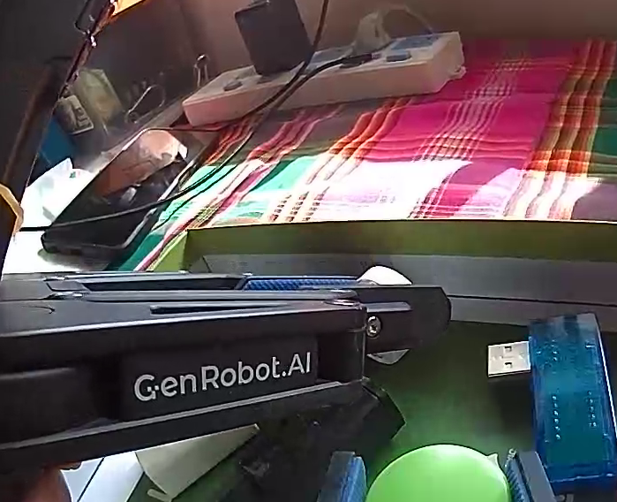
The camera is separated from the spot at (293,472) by 13.7 centimetres.
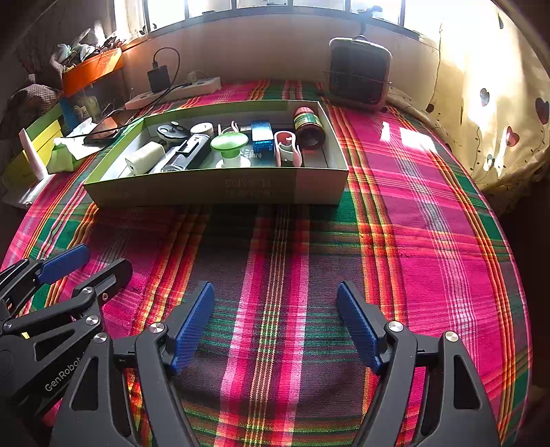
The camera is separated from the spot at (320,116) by 21.3 centimetres.
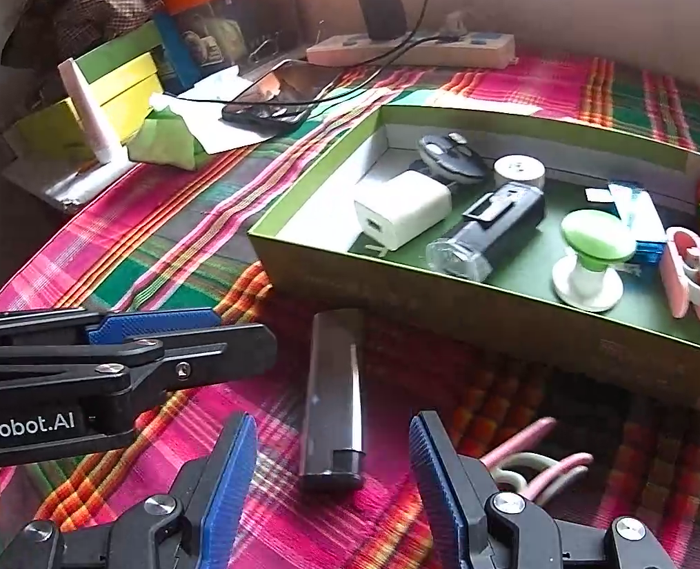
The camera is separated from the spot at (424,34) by 44.9 centimetres.
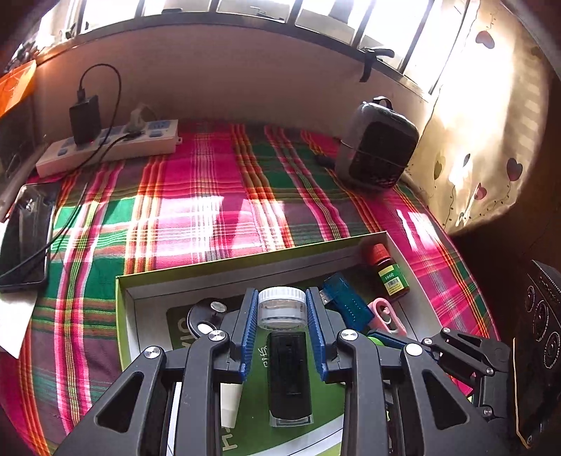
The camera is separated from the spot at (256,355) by 13.8 centimetres.
